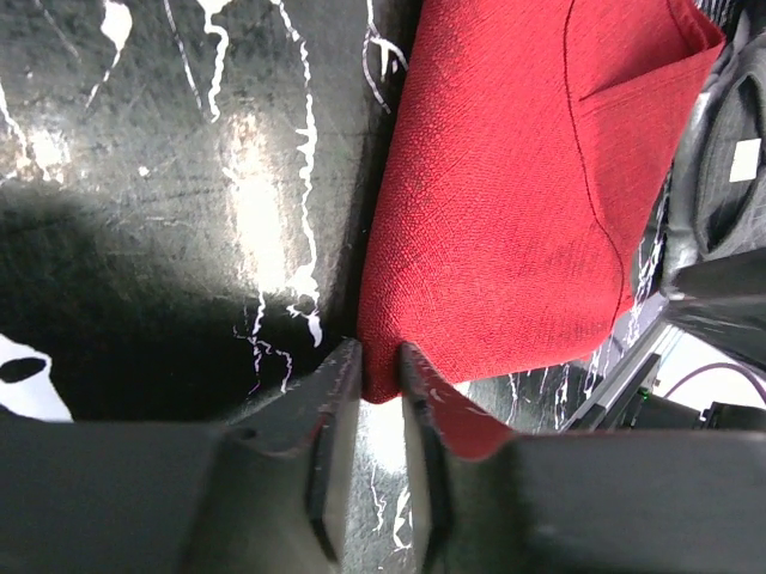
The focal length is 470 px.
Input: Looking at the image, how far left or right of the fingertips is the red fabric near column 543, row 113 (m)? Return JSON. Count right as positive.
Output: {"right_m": 0.071}
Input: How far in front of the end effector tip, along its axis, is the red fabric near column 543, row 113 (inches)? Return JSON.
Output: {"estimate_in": 4.4}
